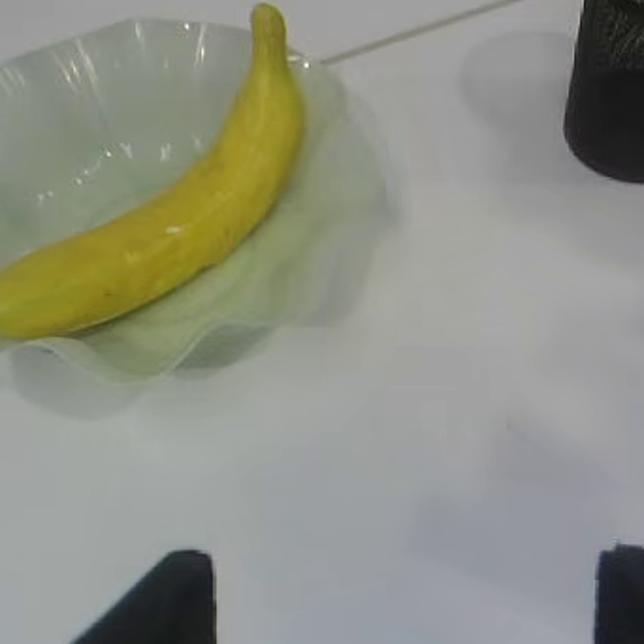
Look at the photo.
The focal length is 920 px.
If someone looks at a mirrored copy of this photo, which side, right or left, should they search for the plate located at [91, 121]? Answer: Right
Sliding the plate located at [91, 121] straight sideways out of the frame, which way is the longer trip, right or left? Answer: Right
